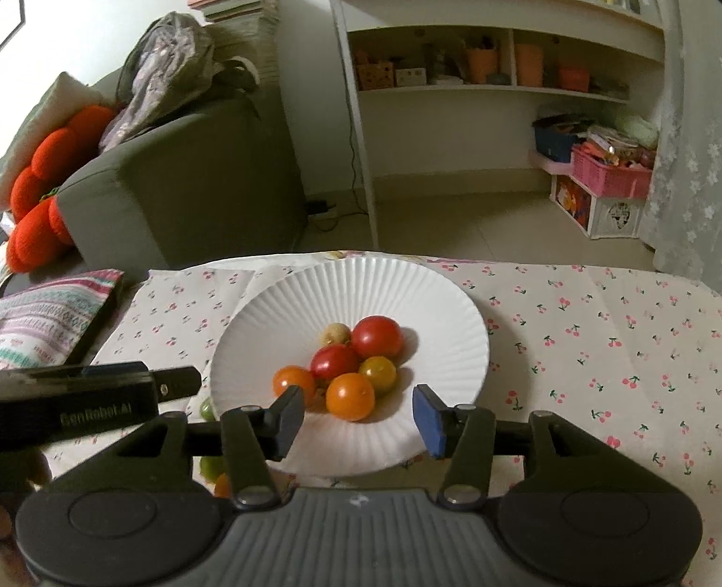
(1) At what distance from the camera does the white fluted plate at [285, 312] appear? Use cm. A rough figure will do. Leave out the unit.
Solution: 31
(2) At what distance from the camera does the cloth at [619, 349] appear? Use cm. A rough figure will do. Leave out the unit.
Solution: 25
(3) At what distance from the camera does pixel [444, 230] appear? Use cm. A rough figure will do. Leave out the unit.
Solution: 109
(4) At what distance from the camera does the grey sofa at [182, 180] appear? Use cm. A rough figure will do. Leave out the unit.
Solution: 48
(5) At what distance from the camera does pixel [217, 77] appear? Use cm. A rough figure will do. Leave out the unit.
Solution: 61
